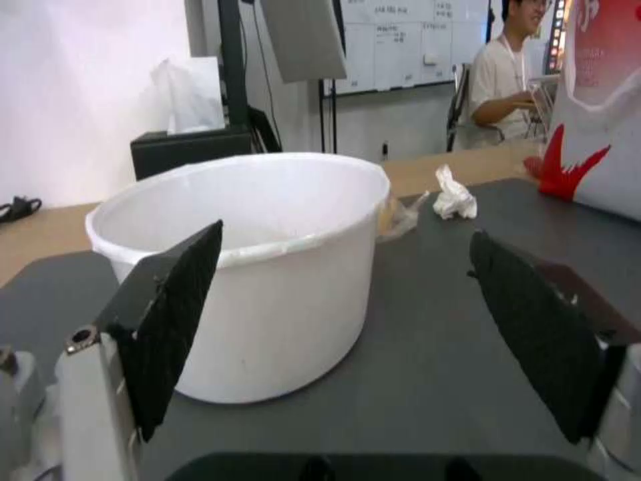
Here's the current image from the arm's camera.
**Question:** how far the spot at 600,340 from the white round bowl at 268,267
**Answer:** approx. 5.5 in

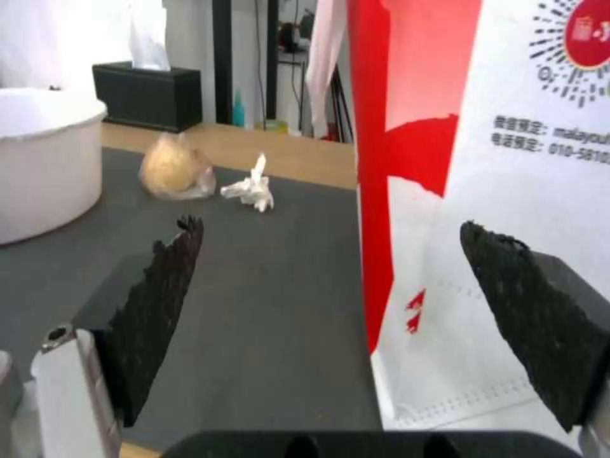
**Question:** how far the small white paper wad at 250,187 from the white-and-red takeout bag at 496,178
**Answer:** approx. 12.6 in

